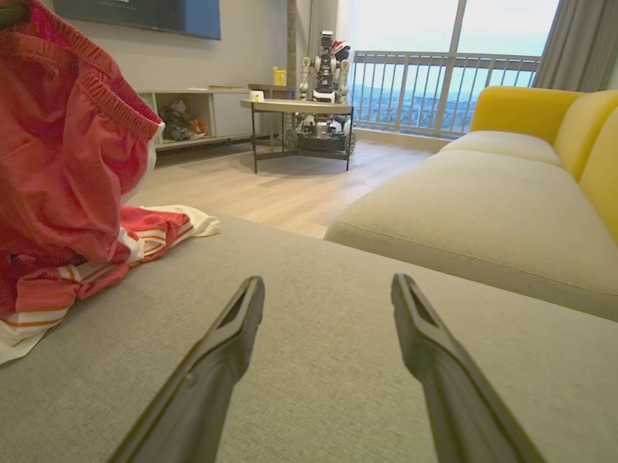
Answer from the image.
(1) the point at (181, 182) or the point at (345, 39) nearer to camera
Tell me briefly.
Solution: The point at (181, 182), I think.
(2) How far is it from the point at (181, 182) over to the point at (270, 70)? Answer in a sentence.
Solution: I get 6.6 ft.
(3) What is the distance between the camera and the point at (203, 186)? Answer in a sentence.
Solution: Its depth is about 6.5 ft.
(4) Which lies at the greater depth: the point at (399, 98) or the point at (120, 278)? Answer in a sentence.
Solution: The point at (399, 98), it's more distant.
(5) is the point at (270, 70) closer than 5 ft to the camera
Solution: nope
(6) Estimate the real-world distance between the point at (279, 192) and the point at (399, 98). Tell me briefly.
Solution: ~8.9 ft
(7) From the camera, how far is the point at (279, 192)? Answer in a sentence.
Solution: I'd say 6.4 ft.
